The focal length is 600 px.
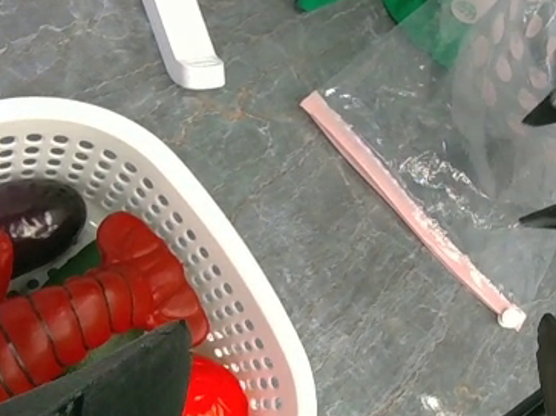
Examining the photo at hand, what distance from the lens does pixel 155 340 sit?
13.0cm

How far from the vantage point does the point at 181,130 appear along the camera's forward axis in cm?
42.1

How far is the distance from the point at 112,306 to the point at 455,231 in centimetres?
30.3

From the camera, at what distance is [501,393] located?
46.9 centimetres

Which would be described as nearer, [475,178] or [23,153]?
[23,153]

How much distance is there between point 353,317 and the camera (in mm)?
435

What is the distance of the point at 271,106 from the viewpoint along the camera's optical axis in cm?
45.4

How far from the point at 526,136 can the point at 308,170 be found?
0.242 meters

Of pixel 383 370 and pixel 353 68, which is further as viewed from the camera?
pixel 353 68

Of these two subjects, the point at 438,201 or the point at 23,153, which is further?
the point at 438,201

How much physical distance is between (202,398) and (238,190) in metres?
0.158

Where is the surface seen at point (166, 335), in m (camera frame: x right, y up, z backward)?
(-0.024, -0.028, -0.135)

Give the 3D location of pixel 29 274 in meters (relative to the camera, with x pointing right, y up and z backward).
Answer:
(-0.137, -0.038, -0.357)

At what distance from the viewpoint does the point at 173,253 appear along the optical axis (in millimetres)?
354

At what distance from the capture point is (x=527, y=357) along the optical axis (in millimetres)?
491

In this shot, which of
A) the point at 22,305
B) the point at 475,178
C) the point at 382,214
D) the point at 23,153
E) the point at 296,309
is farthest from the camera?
the point at 475,178

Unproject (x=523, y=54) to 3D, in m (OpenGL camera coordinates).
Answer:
(0.244, 0.155, -0.583)

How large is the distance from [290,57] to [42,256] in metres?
0.238

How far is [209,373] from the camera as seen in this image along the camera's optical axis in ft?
1.063

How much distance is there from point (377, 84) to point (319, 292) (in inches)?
7.26

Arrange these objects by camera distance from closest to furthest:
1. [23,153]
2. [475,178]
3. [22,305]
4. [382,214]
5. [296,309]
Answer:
1. [22,305]
2. [23,153]
3. [296,309]
4. [382,214]
5. [475,178]

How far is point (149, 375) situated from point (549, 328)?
8.8 centimetres

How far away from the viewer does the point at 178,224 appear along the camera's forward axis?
33.4cm
